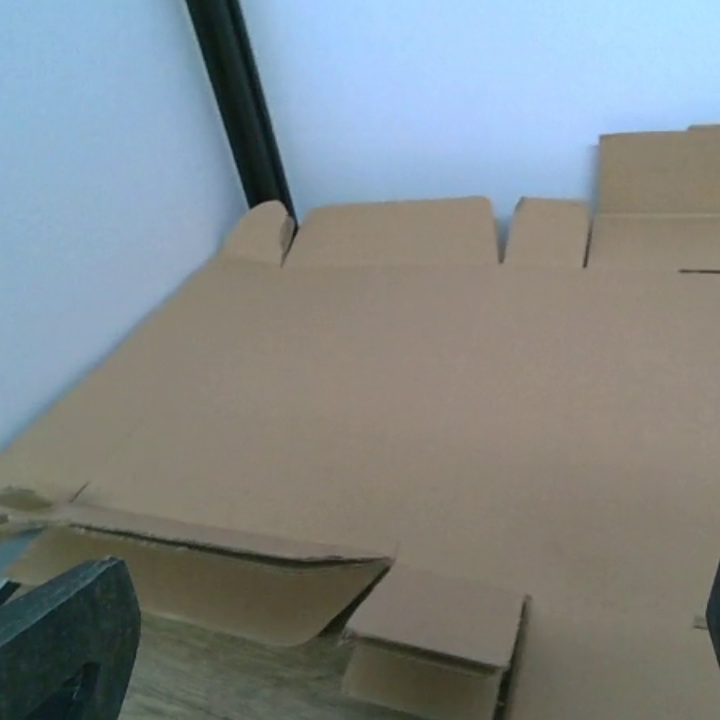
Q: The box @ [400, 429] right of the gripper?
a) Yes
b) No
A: b
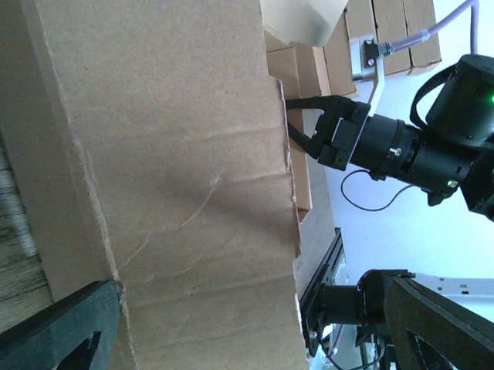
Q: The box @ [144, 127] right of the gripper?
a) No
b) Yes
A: a
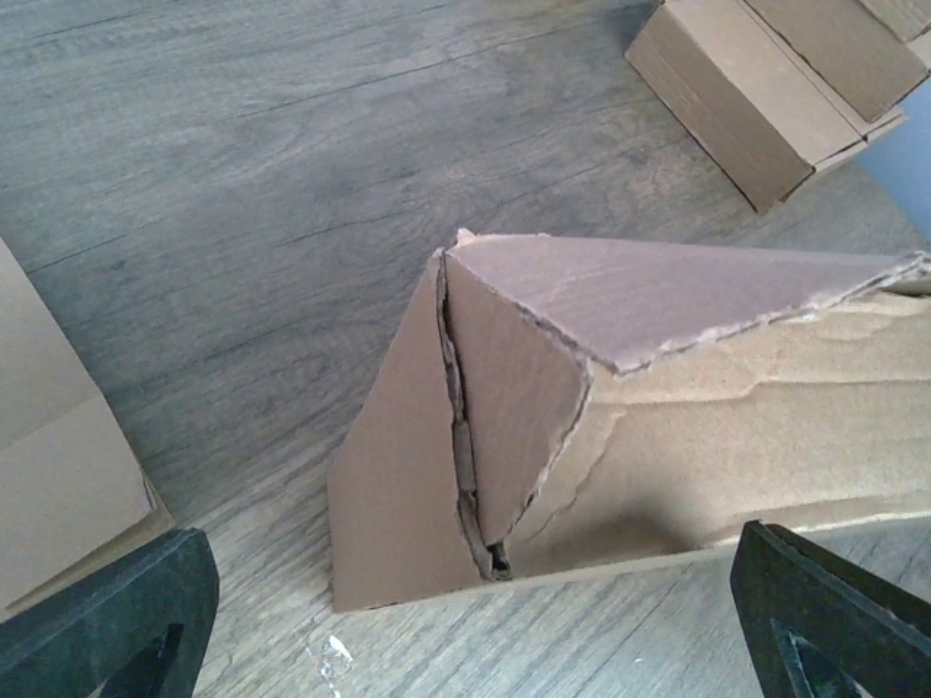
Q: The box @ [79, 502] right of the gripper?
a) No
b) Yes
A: a
